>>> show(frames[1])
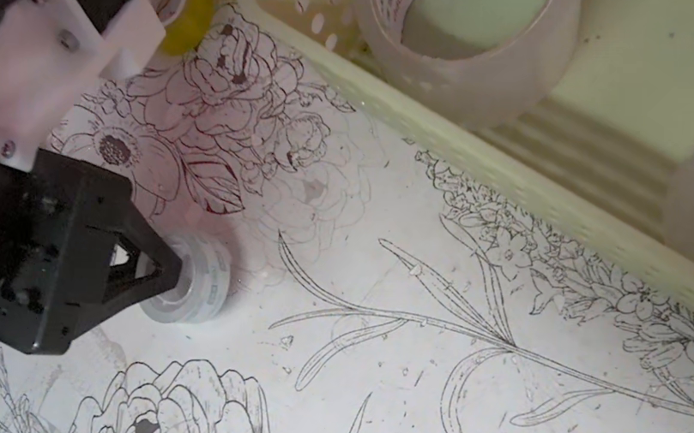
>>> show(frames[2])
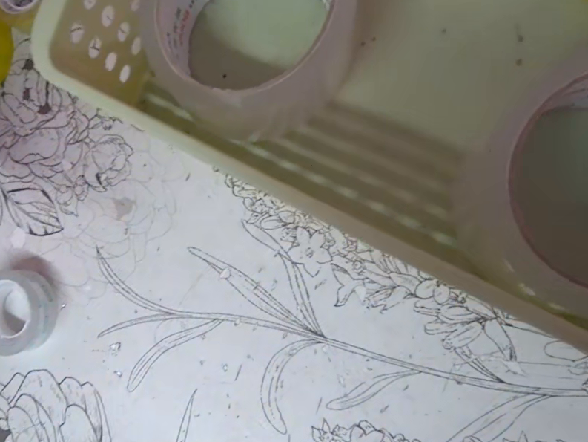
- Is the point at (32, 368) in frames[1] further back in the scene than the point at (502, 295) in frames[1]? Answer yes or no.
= Yes
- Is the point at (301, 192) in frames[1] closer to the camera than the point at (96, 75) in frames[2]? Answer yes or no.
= No
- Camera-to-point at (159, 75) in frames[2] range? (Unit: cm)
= 22.7
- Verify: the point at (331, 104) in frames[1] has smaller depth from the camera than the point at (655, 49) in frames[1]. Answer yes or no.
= No
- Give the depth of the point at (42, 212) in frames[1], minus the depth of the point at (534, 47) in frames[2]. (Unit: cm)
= -5.0
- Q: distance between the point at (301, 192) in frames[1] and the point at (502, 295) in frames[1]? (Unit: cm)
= 11.7
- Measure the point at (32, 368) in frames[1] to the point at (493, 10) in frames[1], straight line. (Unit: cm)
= 31.7
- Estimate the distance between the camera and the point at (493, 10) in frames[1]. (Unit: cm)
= 29.9
